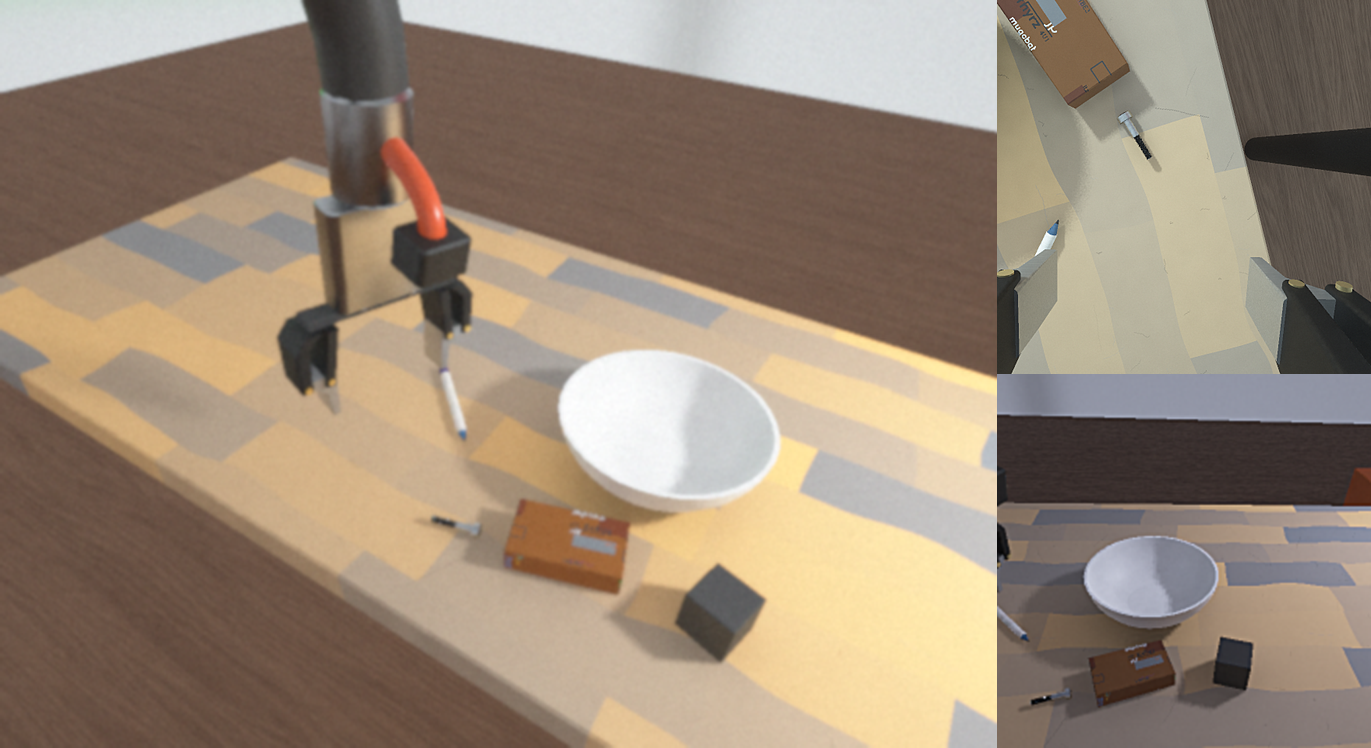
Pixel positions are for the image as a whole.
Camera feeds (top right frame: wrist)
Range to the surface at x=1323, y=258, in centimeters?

Close to 122.6 centimeters.

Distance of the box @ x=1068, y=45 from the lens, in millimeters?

Depth: 180 millimeters.

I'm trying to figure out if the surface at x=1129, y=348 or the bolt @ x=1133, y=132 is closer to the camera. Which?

The bolt @ x=1133, y=132 is the nearer one.

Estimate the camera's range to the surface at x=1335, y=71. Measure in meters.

Roughly 1.118 meters from the viewpoint.

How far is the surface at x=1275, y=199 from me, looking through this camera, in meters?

About 1.163 meters.

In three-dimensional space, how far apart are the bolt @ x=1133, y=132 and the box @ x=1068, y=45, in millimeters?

Somewhere around 70 millimeters.

